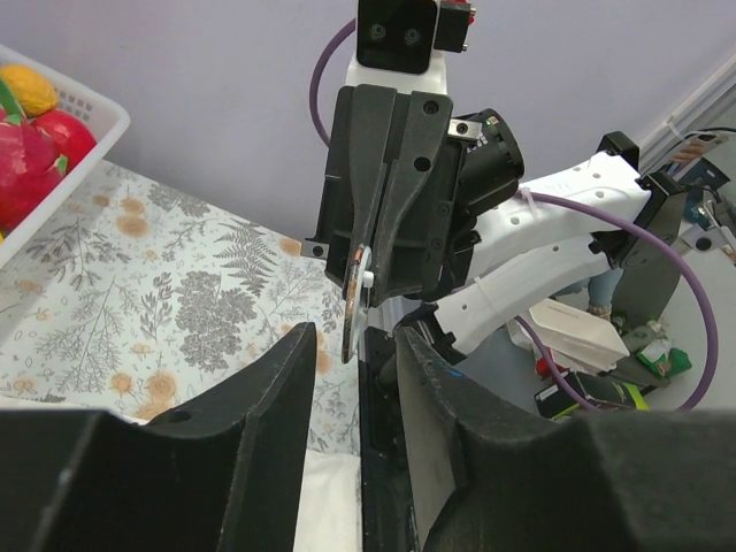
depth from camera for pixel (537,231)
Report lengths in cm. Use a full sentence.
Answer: Seen from the camera, pixel (537,231) lies at a depth of 39.6 centimeters.
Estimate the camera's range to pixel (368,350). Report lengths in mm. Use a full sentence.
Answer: In this image, the depth of pixel (368,350) is roughly 668 millimeters.
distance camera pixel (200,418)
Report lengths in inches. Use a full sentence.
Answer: Seen from the camera, pixel (200,418) lies at a depth of 2.8 inches.
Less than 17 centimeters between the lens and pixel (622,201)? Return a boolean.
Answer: False
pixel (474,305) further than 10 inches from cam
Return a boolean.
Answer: True
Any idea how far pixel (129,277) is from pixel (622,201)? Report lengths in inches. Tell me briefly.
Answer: As the crow flies, pixel (129,277) to pixel (622,201) is 21.0 inches.
